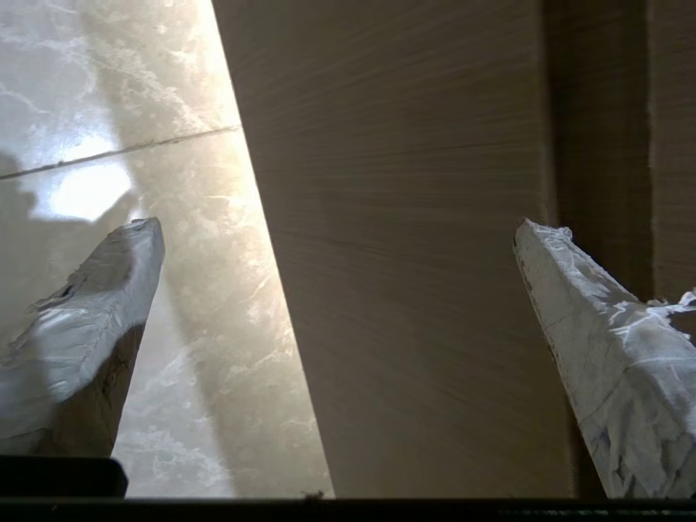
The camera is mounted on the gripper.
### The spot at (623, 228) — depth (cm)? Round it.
About 15 centimeters.

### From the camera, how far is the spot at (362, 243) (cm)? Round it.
Looks like 27 centimeters.

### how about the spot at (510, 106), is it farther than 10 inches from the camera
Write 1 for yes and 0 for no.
0

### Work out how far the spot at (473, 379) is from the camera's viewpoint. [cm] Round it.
It's 21 centimeters away.

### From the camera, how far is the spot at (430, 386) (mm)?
Somewhere near 246 millimeters.

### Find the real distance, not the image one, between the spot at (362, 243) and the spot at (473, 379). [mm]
About 96 millimeters, straight-line.

